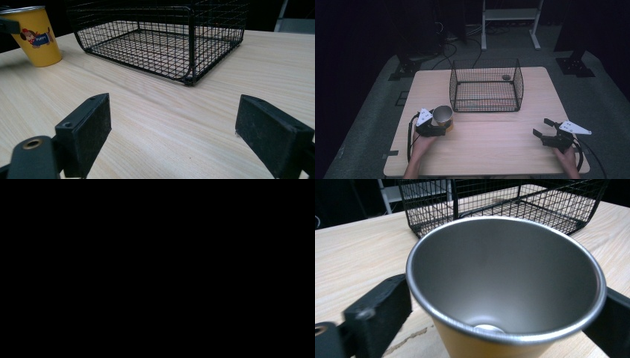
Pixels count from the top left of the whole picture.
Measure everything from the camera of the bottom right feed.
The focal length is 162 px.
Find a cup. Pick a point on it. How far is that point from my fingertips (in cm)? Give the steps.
Where the fingertips would meet: at (486, 279), depth ≈ 11.4 cm
Cup: at (501, 271), depth ≈ 12.8 cm
Ahead = object depth − fingertip depth = 12.8 − 11.4 = 1.4 cm
Right of the fingertips ≈ 1.3 cm
Down from the fingertips ≈ -0.5 cm
Straight-line distance = √(ahead² + right² + down²) = √(1.4² + 1.3² + (-0.5)²) = 2.0 cm
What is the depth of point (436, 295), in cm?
10.5
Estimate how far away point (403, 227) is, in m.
0.340
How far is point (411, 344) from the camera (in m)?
0.155
